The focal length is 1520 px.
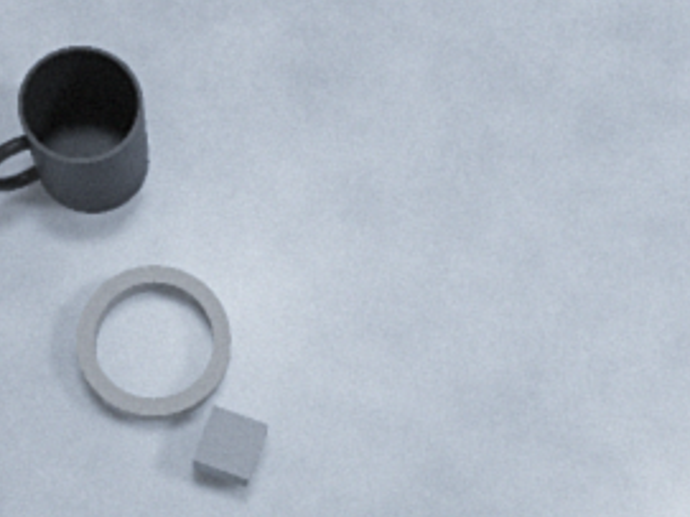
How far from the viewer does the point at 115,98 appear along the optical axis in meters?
1.003

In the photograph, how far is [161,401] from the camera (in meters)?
0.963

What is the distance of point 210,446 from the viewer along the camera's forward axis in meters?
0.944

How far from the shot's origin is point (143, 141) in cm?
96.6

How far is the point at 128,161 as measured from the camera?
954 mm

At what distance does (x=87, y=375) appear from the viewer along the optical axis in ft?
3.159

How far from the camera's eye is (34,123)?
0.982m

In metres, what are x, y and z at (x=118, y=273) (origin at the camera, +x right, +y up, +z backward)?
(-0.146, -0.010, -0.982)

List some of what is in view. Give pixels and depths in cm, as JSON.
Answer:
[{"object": "block", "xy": [230, 446], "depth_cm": 94.5}]

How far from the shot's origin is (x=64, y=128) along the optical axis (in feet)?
3.368
